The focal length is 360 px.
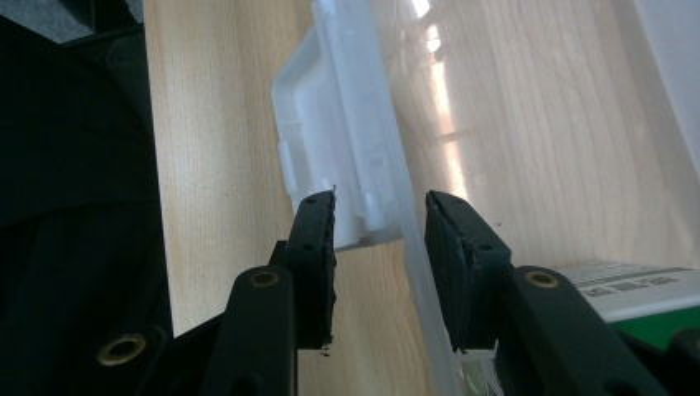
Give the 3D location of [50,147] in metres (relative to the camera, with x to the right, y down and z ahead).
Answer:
(-0.175, -0.029, 0.209)

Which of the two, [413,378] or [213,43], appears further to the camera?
[213,43]

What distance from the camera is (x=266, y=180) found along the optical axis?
7.32 inches

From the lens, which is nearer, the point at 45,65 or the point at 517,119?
the point at 517,119

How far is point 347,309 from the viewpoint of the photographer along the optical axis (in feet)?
0.573

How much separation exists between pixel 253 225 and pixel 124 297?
0.413 feet

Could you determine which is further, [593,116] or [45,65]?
[45,65]

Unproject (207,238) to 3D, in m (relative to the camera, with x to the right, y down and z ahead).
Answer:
(-0.073, 0.021, 0.185)

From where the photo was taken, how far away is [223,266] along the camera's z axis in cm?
18.2

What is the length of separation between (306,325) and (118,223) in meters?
0.207

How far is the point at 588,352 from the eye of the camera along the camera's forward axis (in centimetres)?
5.0

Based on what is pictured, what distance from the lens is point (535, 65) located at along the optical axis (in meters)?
0.181

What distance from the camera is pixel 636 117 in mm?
174

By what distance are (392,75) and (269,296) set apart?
0.496 feet

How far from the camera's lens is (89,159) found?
22.2cm

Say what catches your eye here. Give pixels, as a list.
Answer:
- white latch (331, 131)

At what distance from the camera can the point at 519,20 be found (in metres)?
0.185

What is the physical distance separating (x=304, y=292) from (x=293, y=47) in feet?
0.517
